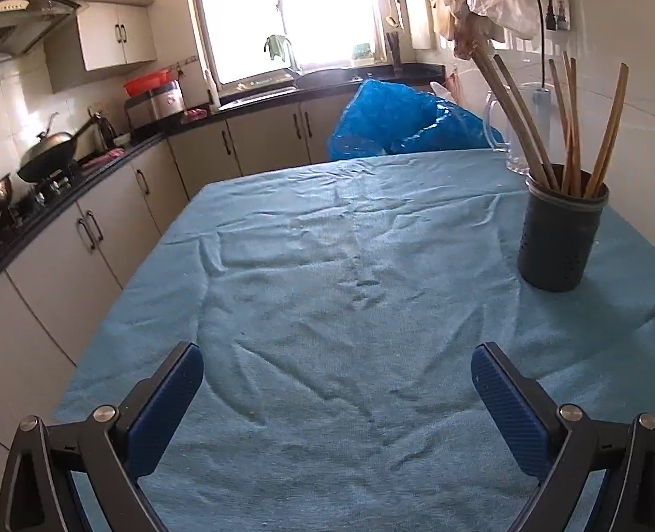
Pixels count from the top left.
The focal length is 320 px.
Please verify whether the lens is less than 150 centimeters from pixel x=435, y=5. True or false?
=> true
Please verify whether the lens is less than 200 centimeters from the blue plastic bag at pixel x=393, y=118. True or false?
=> true
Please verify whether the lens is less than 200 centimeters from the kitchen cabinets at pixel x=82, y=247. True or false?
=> true
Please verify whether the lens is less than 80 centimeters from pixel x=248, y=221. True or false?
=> true
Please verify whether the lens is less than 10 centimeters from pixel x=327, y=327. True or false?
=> false
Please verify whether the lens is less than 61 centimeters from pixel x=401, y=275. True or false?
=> true
